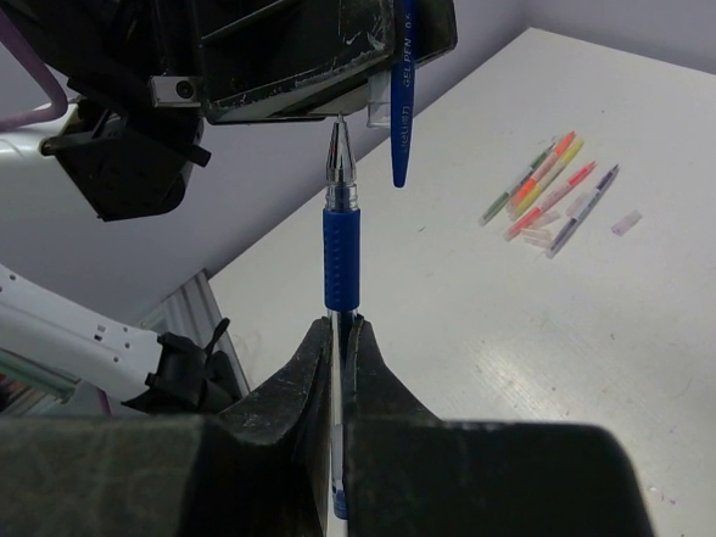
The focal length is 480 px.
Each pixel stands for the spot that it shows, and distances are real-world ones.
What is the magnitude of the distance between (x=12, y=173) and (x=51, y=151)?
3.4 cm

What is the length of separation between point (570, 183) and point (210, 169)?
1.679 feet

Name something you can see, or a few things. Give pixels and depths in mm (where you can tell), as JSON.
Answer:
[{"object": "blue pen", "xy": [340, 257], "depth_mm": 134}, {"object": "blue clip", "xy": [402, 93], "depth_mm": 118}, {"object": "small loose clear cap", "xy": [624, 223]}]

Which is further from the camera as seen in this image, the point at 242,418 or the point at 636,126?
the point at 636,126

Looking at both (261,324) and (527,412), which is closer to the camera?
(527,412)

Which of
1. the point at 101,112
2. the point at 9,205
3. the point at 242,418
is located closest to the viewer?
the point at 242,418

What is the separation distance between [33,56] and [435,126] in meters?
0.622

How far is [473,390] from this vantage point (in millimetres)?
486

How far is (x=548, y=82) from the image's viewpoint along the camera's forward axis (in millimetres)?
708

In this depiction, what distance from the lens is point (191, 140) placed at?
27.2cm

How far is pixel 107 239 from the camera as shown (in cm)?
72.3

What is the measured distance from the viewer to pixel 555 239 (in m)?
0.542

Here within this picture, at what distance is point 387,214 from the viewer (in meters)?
0.698

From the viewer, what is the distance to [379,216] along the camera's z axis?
70.5cm

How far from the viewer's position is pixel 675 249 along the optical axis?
1.559 ft

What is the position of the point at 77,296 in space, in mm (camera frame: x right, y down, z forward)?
(-444, 44, 753)

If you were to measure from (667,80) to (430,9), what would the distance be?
0.647 meters

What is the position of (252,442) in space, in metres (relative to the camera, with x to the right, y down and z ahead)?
(-0.009, 0.015, 0.041)
